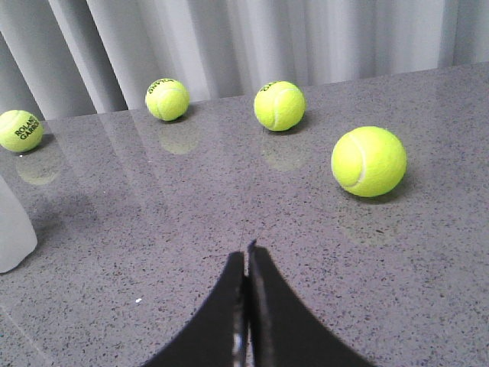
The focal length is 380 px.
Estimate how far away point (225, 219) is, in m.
0.380
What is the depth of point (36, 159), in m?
0.596
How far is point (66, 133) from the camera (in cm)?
66.3
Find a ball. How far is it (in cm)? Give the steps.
Position in the image: (369, 160)
Edge pixels: (331, 161), (406, 161)
Apparent size = 406 - 331 = 75 px
Real size ≈ 6.6 cm
Depth = focal length · real size / apparent size = 380 · 6.6 / 75 = 33.4 cm
